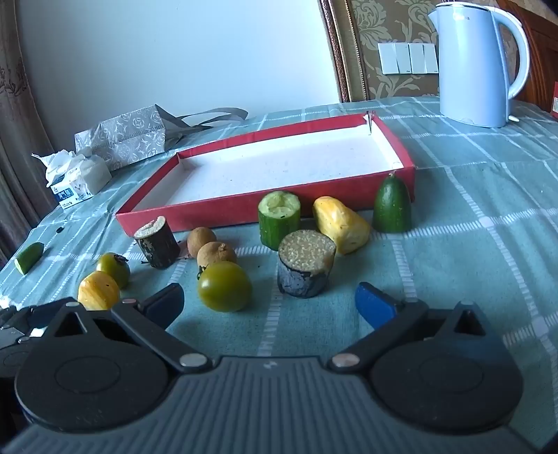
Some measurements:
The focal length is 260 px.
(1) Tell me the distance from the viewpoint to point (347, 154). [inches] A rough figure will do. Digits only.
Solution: 12
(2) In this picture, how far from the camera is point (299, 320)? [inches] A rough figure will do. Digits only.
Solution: 6
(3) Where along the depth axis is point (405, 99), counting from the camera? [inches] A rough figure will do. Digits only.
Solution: 19
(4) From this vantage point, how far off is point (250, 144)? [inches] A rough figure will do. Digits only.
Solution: 15
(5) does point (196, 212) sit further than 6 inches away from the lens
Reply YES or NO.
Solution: YES
